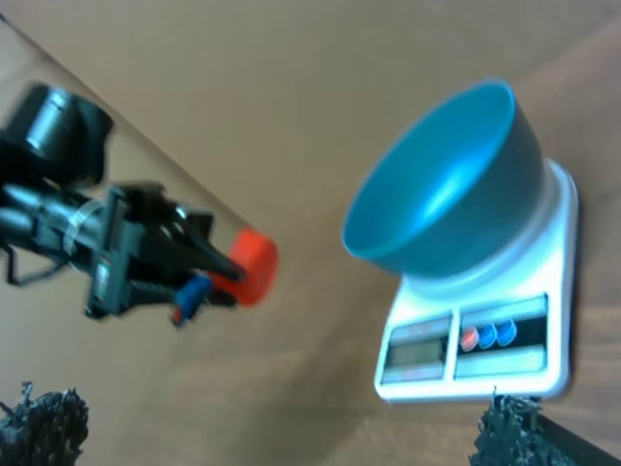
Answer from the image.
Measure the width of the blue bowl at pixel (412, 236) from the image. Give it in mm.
137 millimeters
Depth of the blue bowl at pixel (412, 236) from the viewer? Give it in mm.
296 millimeters
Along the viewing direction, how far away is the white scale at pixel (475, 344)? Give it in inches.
12.3 inches
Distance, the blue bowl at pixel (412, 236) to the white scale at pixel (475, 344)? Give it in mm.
89 millimeters
